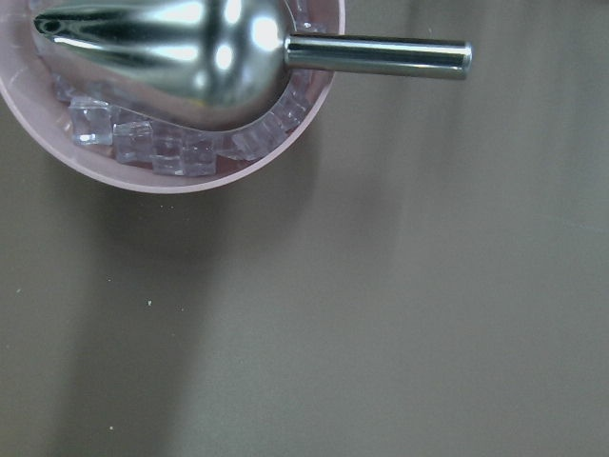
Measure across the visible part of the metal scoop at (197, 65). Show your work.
Physical size ≈ 23.7 cm
Opposite edges: (51, 65), (469, 65)
Apparent size = 469 - 51 = 418 px
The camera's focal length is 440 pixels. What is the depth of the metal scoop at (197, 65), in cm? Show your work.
Distance = focal length × physical size / apparent size = 440 × 23.7 / 418 = 24.9 cm
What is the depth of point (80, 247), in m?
0.336
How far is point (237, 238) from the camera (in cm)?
34.3
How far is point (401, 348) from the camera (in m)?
0.349
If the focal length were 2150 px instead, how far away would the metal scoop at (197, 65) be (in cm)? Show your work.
Distance = focal length × physical size / apparent size = 2150 × 23.7 / 418 = 121.9 cm
